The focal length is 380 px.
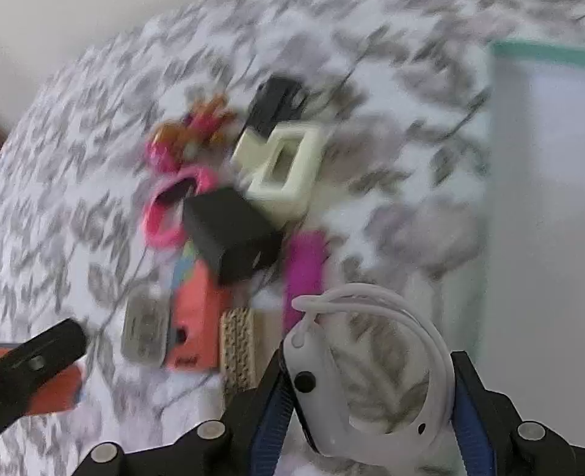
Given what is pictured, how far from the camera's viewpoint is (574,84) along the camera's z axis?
0.192 metres

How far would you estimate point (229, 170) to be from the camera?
0.274 meters

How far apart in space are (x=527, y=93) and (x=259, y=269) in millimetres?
210

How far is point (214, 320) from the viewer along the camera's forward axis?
8.08 inches

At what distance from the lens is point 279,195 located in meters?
0.208

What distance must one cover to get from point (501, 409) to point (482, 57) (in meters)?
0.256

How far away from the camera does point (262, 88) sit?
0.829 ft

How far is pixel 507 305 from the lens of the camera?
0.159m

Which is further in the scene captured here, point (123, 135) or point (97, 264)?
point (123, 135)

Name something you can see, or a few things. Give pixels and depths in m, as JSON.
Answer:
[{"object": "woven strap", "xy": [238, 349], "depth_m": 0.194}, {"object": "white smartwatch", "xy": [360, 380], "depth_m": 0.176}, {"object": "black box", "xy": [232, 233], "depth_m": 0.197}, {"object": "magenta strip", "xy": [305, 276], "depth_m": 0.203}, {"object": "orange case", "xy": [195, 325], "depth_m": 0.203}]

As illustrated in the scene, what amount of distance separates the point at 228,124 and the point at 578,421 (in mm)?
312

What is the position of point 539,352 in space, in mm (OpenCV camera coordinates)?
(114, 54, 143)

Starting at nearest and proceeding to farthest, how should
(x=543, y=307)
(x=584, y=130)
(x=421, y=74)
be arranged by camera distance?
1. (x=543, y=307)
2. (x=584, y=130)
3. (x=421, y=74)

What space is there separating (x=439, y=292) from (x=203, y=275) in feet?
0.433

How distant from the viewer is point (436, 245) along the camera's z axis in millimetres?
190

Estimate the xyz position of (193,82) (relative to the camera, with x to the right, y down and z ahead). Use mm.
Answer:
(-107, -158, 356)

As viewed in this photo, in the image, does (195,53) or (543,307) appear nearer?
(543,307)

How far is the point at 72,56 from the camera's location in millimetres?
664
